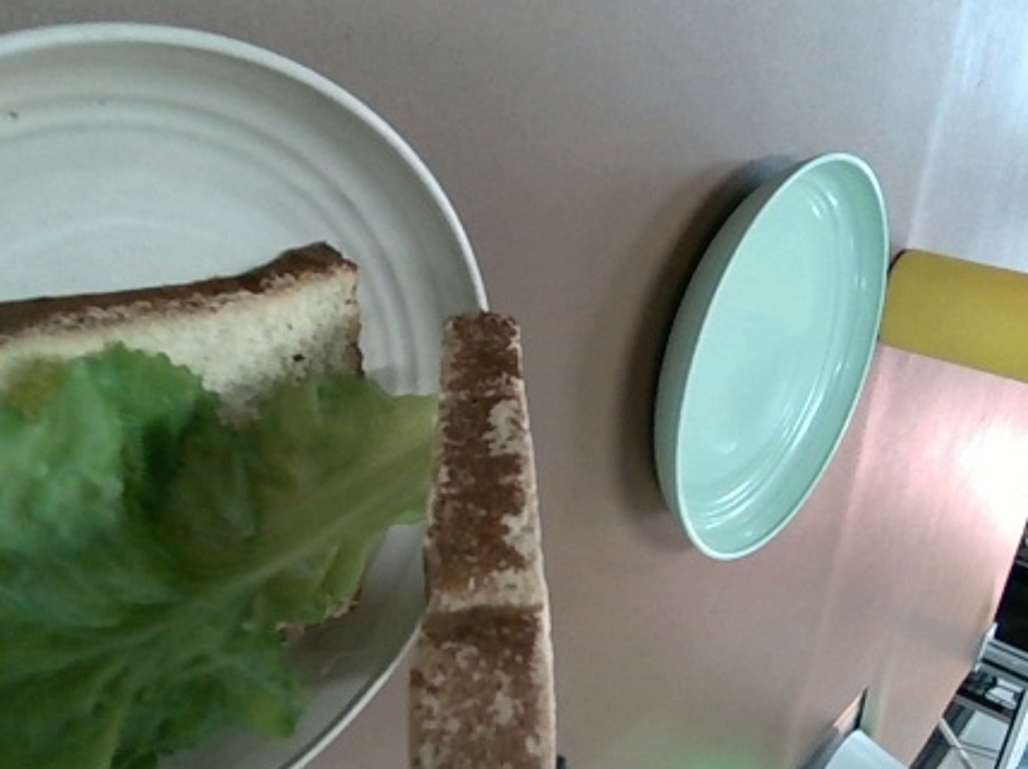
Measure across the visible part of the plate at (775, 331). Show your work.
Physical span ≈ 18.9 cm
Edges: (702, 551), (835, 153)
Span in the image = √((835 − 702)² + (551 − 153)²) = 420 px
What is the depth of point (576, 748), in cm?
46.4
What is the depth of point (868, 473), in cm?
68.3
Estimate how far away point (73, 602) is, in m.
0.200
